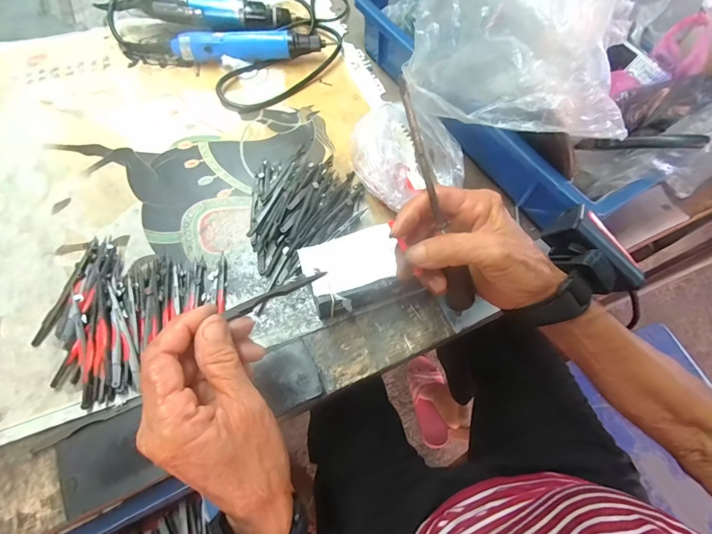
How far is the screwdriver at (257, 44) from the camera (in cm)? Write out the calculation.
Edge pixels: (171, 48), (324, 45)
Physical span across the view ≈ 21.8 cm
Span in the image = √((324 - 171)² + (48 - 45)²) = 153 px
Focal length ≈ 350 px
Depth = focal length · physical span / span in the image = 350 · 21.8 / 153 = 49.9 cm
